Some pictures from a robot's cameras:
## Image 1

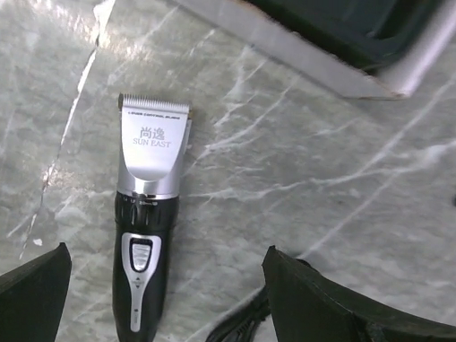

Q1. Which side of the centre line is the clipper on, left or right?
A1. left

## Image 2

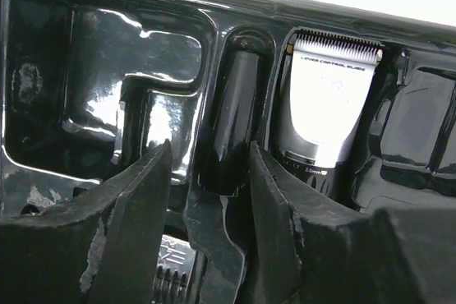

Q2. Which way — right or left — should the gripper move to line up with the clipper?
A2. right

